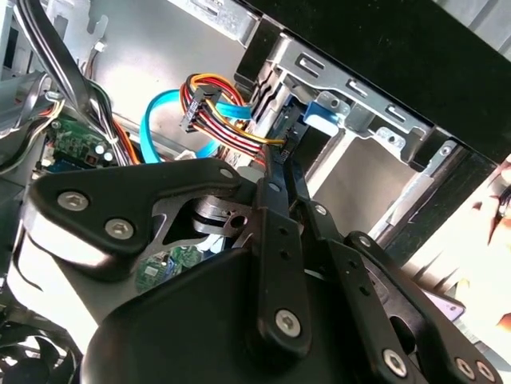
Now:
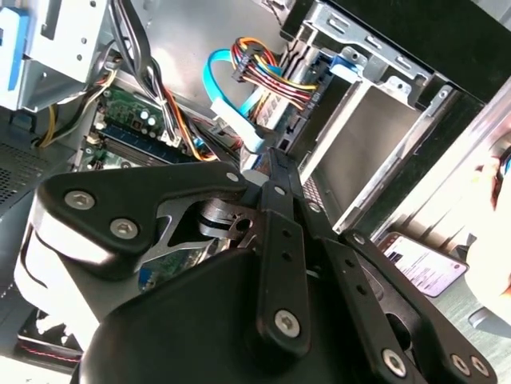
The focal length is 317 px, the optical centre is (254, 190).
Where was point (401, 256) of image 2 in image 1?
hidden
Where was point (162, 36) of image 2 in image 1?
[120, 60]
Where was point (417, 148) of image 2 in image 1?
[412, 215]
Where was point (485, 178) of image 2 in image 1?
[484, 219]
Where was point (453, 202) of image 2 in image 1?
[449, 241]
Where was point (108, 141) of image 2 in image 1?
hidden
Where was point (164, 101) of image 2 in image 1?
[115, 139]
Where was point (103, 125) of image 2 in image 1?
[50, 161]
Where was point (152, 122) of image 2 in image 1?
[109, 158]
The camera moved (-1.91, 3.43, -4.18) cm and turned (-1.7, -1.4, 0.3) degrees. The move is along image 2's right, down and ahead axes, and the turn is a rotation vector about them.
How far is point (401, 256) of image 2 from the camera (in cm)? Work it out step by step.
Match in image 1: hidden, so can't triangulate
Estimated depth ≈ 45.5 cm
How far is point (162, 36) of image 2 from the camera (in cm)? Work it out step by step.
Match in image 1: (120, 60)
Lens distortion: small
With the camera's turn undone = (120, 60) rotated by (1.7, 1.4, -0.3) degrees = (127, 51)
Shift in x = 127 - 162 = -35 px
Pixels from centre = 127 - 254 = -127 px
Depth = (focal length · move right - pixels from centre · move ahead) / shift = (317 · (-1.91) - (-127) · (-4.18)) / (-35) = (-605.47 - 530.86) / (-35) = -1136.33 / (-35) = 32.5 cm
